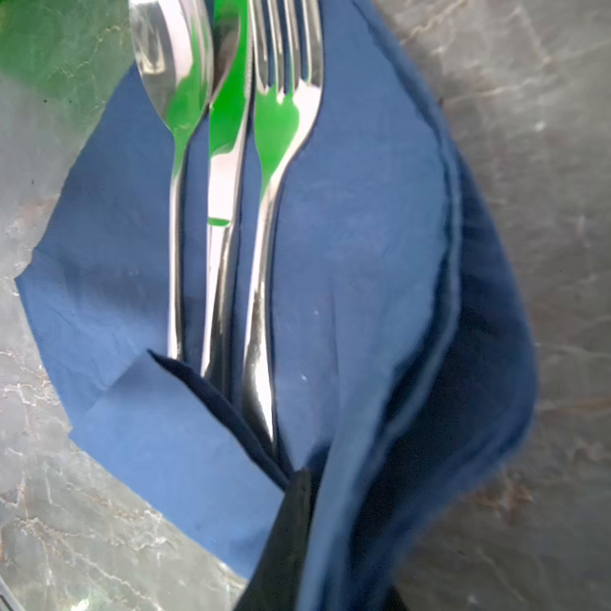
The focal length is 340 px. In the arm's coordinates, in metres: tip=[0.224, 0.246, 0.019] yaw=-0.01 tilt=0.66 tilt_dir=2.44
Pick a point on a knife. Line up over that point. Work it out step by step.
Knife: pixel (233, 45)
Where the gripper would land: (328, 476)
Error right in the picture ≈ -0.028 m
Error up in the picture ≈ 0.118 m
Picture right, in the arm's axes = (cos(yaw), sin(yaw)) = (cos(-0.01), sin(-0.01)) = (1.000, -0.010)
Picture up, in the arm's axes = (-sin(yaw), cos(yaw)) = (0.010, 1.000)
Move = error right × picture right + error up × picture up = -0.028 × (1.000, -0.010) + 0.118 × (0.010, 1.000) = (-0.027, 0.118) m
Target = tip + move = (0.224, 0.246) + (-0.027, 0.118) = (0.197, 0.364) m
Length of the move = √((-0.027)² + 0.118²) = 0.121 m
Lined up before the move (within 0.02 m)? 0.121 ≥ 0.02, so no
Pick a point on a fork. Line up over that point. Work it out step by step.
Fork: pixel (287, 68)
Where the gripper would land: (328, 476)
Error right in the picture ≈ -0.009 m
Error up in the picture ≈ 0.107 m
Picture right, in the arm's axes = (cos(yaw), sin(yaw)) = (cos(-0.01), sin(-0.01)) = (1.000, -0.010)
Picture up, in the arm's axes = (-sin(yaw), cos(yaw)) = (0.010, 1.000)
Move = error right × picture right + error up × picture up = -0.009 × (1.000, -0.010) + 0.107 × (0.010, 1.000) = (-0.008, 0.107) m
Target = tip + move = (0.224, 0.246) + (-0.008, 0.107) = (0.216, 0.353) m
Length of the move = √((-0.008)² + 0.107²) = 0.107 m
Lined up before the move (within 0.02 m)? 0.107 ≥ 0.02, so no
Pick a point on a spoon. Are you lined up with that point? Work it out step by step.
Spoon: pixel (168, 24)
Where the gripper would land: (328, 476)
Error right in the picture ≈ -0.047 m
Error up in the picture ≈ 0.126 m
Picture right, in the arm's axes = (cos(yaw), sin(yaw)) = (cos(-0.01), sin(-0.01)) = (1.000, -0.010)
Picture up, in the arm's axes = (-sin(yaw), cos(yaw)) = (0.010, 1.000)
Move = error right × picture right + error up × picture up = -0.047 × (1.000, -0.010) + 0.126 × (0.010, 1.000) = (-0.046, 0.126) m
Target = tip + move = (0.224, 0.246) + (-0.046, 0.126) = (0.178, 0.372) m
Length of the move = √((-0.046)² + 0.126²) = 0.134 m
Lined up (within 0.02 m)? 0.134 ≥ 0.02, so no
